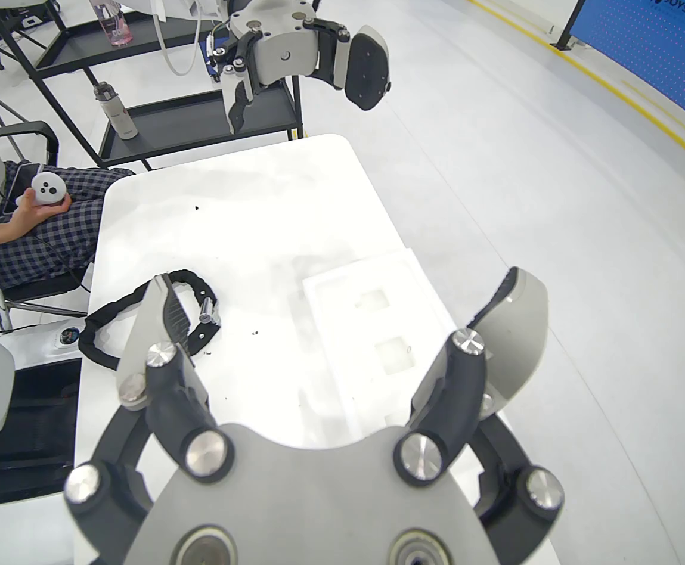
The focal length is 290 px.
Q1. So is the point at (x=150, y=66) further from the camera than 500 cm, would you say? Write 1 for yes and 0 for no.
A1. 0

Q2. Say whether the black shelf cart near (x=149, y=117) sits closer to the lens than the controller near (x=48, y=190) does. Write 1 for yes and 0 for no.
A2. 0

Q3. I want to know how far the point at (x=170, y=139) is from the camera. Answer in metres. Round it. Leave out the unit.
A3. 0.94

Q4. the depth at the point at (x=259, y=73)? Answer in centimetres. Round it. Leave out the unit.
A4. 22

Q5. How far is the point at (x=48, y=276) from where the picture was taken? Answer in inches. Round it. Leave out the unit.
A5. 24

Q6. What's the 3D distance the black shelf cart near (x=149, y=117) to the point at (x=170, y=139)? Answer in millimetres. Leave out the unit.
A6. 207

